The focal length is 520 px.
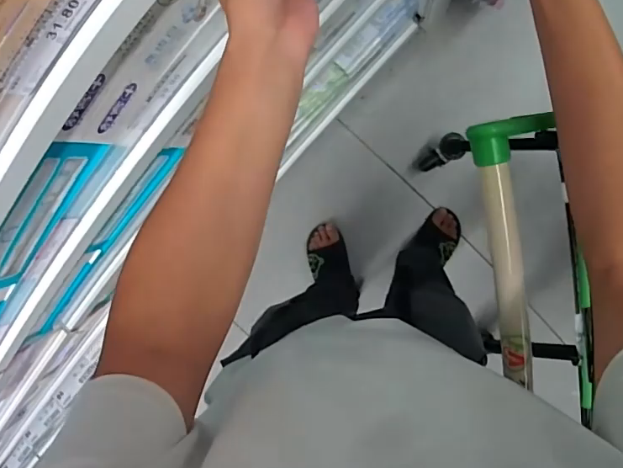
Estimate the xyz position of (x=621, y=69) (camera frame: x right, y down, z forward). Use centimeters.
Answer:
(20.5, -10.6, 28.0)

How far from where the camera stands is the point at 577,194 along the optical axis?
1.046 ft

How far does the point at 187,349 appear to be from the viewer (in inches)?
12.28

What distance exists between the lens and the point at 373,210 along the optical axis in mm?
1305

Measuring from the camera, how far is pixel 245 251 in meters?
0.342

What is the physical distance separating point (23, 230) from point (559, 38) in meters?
0.521

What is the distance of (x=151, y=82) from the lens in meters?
0.481

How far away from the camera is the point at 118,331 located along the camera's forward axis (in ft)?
1.031

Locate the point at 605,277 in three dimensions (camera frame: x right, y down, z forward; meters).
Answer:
(0.195, 0.028, 0.301)

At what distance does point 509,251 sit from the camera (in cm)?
38.7

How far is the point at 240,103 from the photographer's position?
32.9 centimetres

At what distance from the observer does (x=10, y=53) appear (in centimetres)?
27.3

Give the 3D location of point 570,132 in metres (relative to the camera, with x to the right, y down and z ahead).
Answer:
(0.177, -0.068, 0.314)
